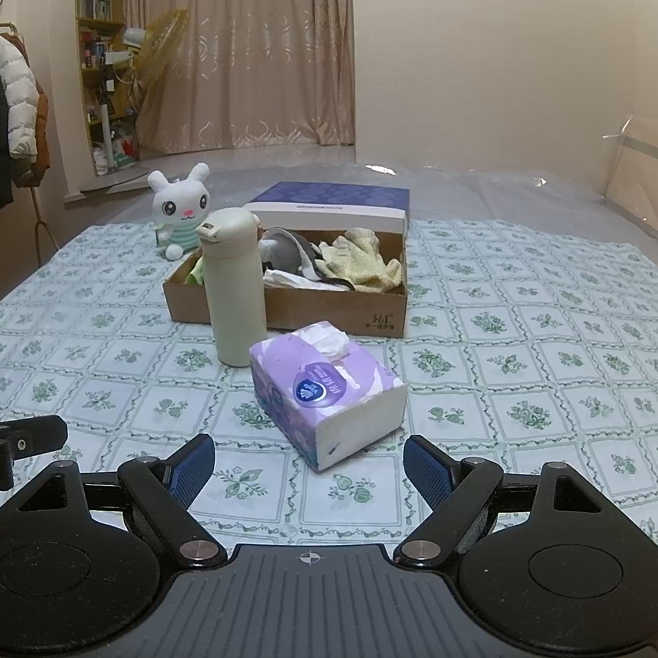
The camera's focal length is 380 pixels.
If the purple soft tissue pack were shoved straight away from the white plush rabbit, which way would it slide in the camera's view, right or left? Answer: Right.
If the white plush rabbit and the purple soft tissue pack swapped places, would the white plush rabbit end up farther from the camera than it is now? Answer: No.
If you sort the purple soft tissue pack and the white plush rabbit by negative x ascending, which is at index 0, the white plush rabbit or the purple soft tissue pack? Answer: The purple soft tissue pack.
